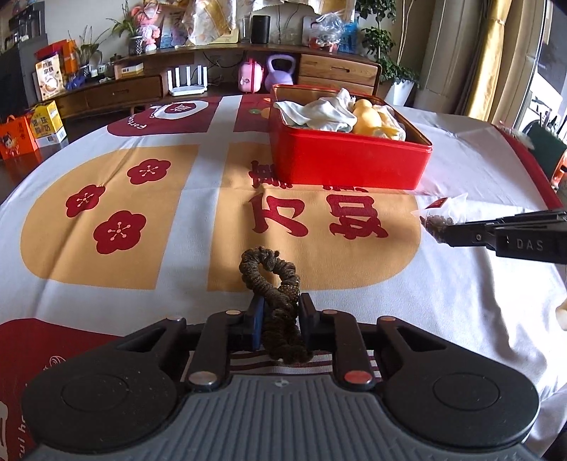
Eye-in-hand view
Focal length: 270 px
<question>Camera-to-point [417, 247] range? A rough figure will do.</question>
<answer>It's roughly 22 centimetres from the lens.</answer>
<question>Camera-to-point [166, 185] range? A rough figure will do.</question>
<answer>It's roughly 26 centimetres from the lens.</answer>
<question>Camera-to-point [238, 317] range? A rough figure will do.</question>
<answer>It's roughly 10 centimetres from the lens.</answer>
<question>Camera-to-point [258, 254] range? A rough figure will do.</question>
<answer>It's roughly 17 centimetres from the lens.</answer>
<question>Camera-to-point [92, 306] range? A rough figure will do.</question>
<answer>It's roughly 15 centimetres from the lens.</answer>
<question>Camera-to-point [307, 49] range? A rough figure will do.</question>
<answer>It's roughly 131 centimetres from the lens.</answer>
